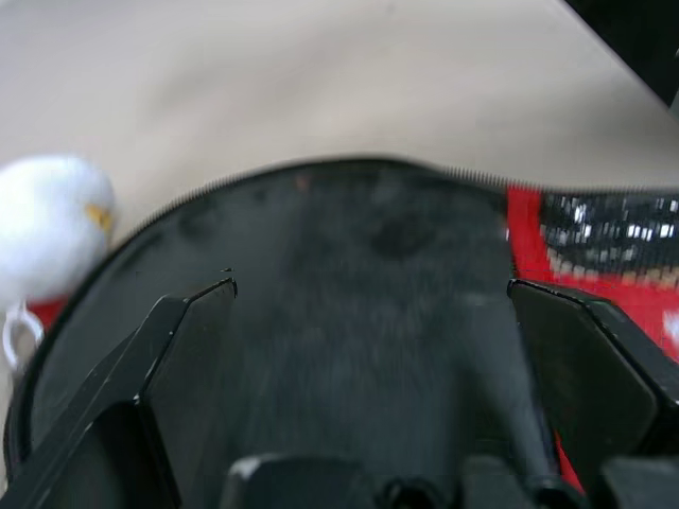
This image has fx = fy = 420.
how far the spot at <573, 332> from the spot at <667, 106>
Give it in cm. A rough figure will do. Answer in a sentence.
Measured point to point, the spot at <573, 332> and the spot at <667, 106> are 21 cm apart.
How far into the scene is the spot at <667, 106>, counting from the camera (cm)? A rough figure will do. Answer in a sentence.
The spot at <667, 106> sits 21 cm from the camera.
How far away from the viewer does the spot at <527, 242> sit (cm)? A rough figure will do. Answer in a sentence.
The camera is separated from the spot at <527, 242> by 15 cm.
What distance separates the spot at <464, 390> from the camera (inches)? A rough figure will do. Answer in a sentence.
Looking through the camera, the spot at <464, 390> is about 4 in away.
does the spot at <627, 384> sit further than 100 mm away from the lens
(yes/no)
no
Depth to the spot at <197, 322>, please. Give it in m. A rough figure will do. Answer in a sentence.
The camera sees the spot at <197, 322> at a depth of 0.08 m.
